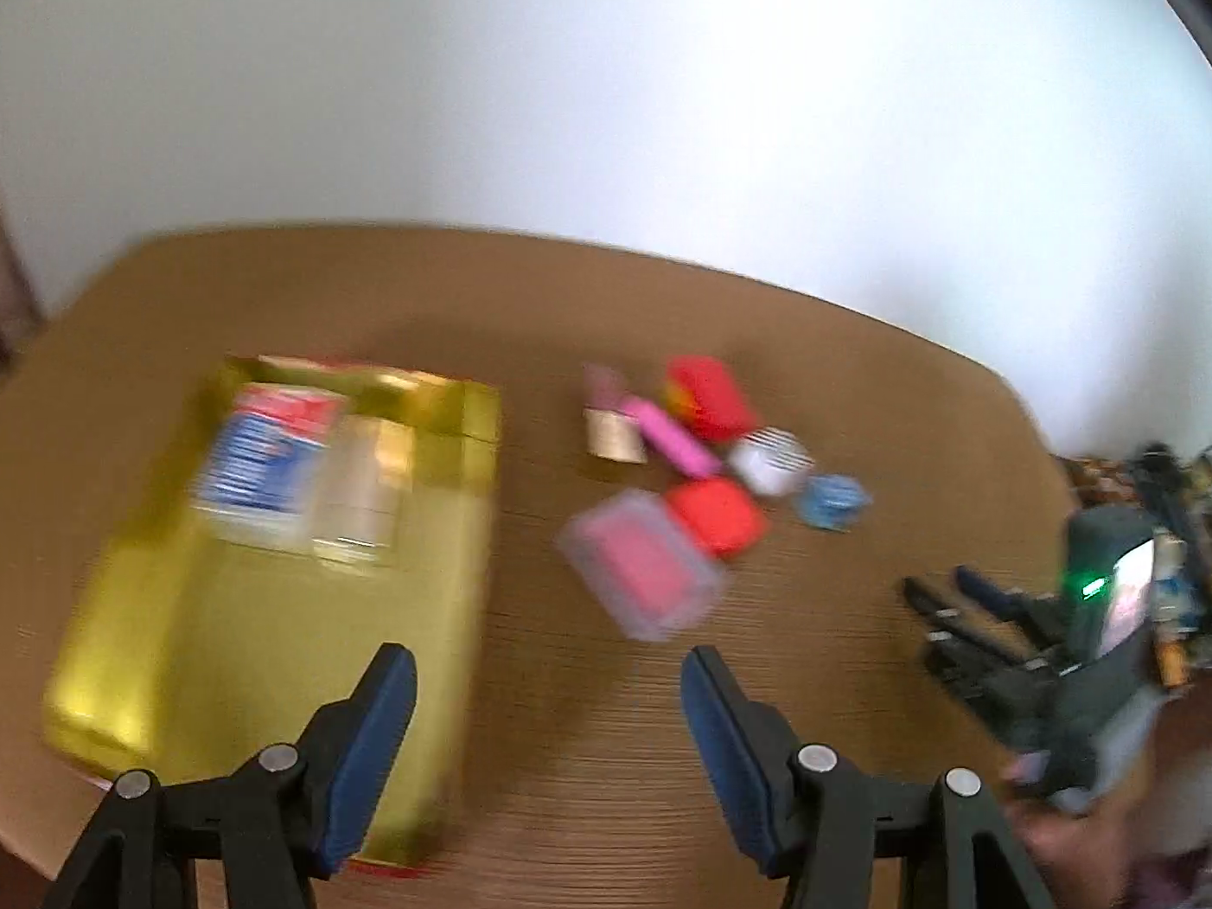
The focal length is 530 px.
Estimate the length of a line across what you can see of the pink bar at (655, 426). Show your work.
Actual size ~ 7.6 cm
Endpoints: (624, 399), (711, 476)
Apparent size = sqrt((711 - 624)**2 + (476 - 399)**2) = 116 px
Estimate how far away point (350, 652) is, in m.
0.232
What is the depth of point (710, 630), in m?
0.259
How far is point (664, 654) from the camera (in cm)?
25.0
